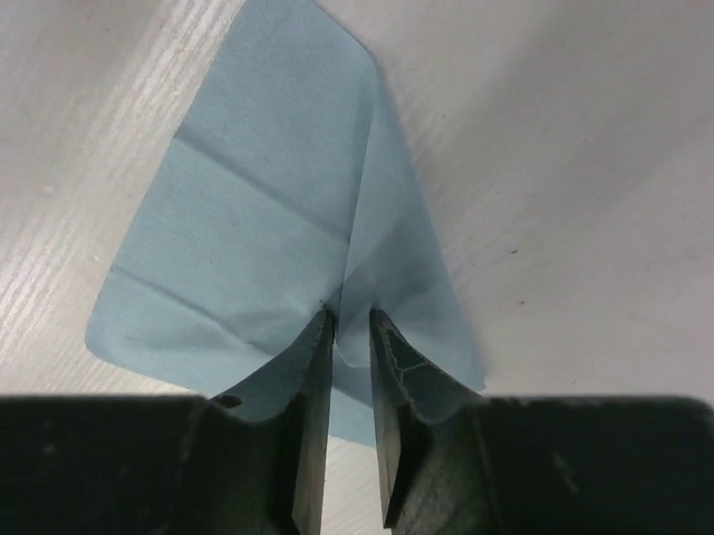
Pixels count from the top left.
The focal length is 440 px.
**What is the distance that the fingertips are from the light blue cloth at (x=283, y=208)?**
4.4 centimeters

